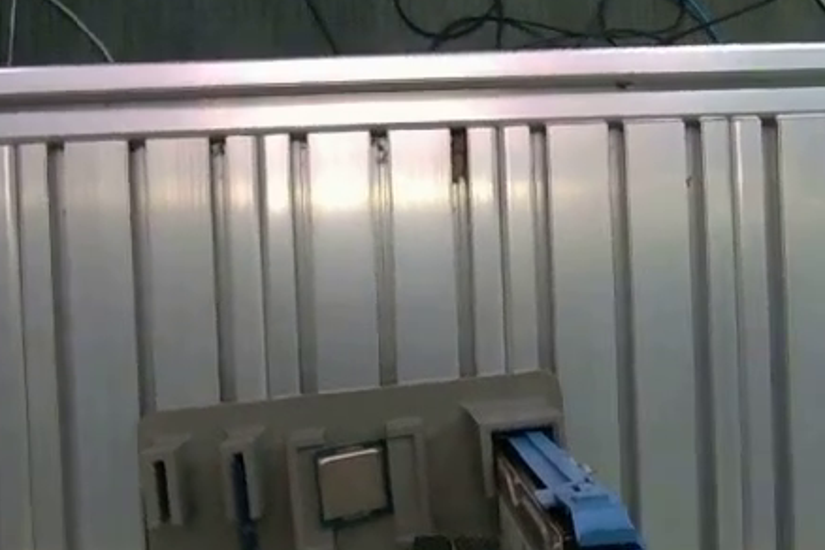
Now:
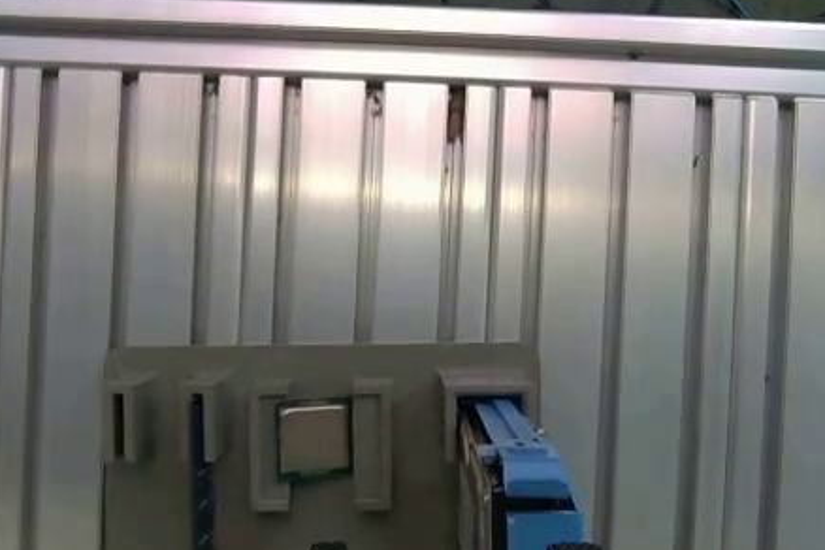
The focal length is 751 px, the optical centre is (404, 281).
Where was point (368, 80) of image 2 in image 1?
[371, 129]
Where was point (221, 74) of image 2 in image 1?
[227, 135]
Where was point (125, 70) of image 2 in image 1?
[130, 138]
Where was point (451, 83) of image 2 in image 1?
[452, 127]
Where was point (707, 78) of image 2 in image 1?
[693, 103]
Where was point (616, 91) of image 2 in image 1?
[610, 121]
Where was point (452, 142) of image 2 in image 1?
[457, 182]
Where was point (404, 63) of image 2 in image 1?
[405, 110]
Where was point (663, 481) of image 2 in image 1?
[685, 487]
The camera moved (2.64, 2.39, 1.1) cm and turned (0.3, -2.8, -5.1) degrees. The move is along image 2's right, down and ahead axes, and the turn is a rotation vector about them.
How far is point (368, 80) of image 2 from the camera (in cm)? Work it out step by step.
Match in image 1: (371, 129)
Lens distortion: small
Corrected for the turn = (371, 129) rotated by (-0.3, 2.8, 5.1) degrees = (421, 132)
Disparity in x = 421 - 368 = 53 px
Pixels from centre = 421 - 404 = 17 px
Depth = (focal length * move right - pixels from centre * move ahead) / disparity = (751 * 2.64 - 17 * 1.1) / 53 = (1982.64 - 18.7) / 53 = 1963.94 / 53 = 37.1 cm
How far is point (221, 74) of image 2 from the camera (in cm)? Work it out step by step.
Match in image 1: (227, 135)
Lens distortion: small
Corrected for the turn = (227, 135) rotated by (-0.3, 2.8, 5.1) degrees = (279, 127)
Disparity in x = 279 - 221 = 58 px
Pixels from centre = 279 - 404 = -125 px
Depth = (focal length * move right - pixels from centre * move ahead) / disparity = (751 * 2.64 - (-125) * 1.1) / 58 = (1982.64 - (-137.5)) / 58 = 2120.14 / 58 = 36.6 cm
